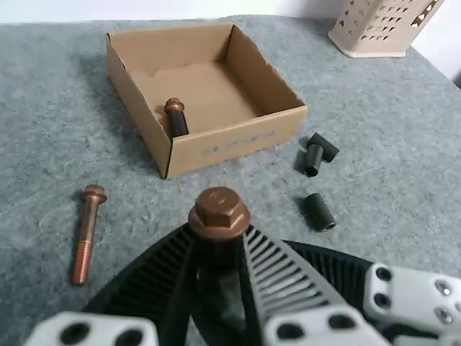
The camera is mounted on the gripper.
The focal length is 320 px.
For a two-finger grasp, how wide is the box, in centimeters? Format: JSON
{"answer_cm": 16.2}
Grasp planning: width of the copper bolt at 217,210, in centimeters? Format: JSON
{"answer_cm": 2.0}
Depth comparison between the loose bolt at 85,241 and the copper bolt at 217,210: which is farther? Format: JSON
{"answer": "loose bolt"}
